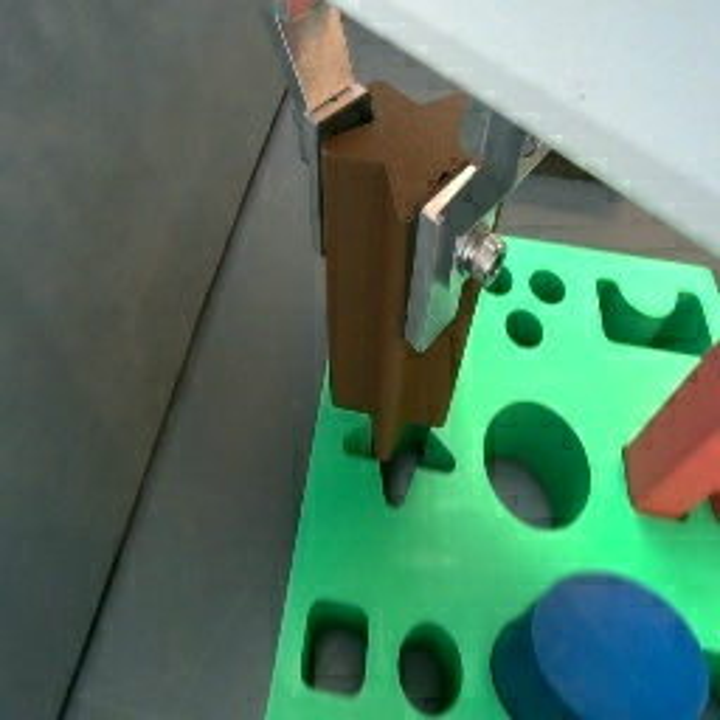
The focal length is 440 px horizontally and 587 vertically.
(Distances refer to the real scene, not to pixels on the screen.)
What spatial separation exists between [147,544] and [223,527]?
0.044m

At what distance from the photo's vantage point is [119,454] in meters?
0.256

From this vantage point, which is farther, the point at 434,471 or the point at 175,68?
the point at 175,68

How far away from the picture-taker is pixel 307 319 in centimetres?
32.2

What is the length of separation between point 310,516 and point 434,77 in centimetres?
39.2

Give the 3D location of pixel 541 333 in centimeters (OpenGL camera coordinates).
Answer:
(11.1, 1.3, -25.7)

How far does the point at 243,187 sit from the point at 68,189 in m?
0.140

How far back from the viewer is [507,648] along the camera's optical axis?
0.165 m

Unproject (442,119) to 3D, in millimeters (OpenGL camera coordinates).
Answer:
(29, 59, -141)

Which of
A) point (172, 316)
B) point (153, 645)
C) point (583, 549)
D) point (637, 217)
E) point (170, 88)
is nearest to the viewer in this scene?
point (583, 549)

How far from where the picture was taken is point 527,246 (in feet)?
0.931

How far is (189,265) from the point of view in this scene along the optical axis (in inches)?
12.49

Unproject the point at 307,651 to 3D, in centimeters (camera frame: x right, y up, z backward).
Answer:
(-2.0, -9.8, -19.9)

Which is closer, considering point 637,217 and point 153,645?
point 153,645

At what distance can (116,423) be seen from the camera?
0.258m

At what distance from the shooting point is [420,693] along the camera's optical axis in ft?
0.707

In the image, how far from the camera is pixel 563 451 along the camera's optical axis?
23.7 centimetres

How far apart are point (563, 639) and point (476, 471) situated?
3.24 inches

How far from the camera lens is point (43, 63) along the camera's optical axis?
266 mm

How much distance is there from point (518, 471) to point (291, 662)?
0.510 feet

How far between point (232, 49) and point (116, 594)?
34.3cm

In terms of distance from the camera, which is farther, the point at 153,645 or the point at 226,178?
the point at 226,178

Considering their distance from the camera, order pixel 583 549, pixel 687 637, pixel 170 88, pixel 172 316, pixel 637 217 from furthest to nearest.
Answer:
pixel 637 217 > pixel 170 88 > pixel 172 316 > pixel 583 549 > pixel 687 637
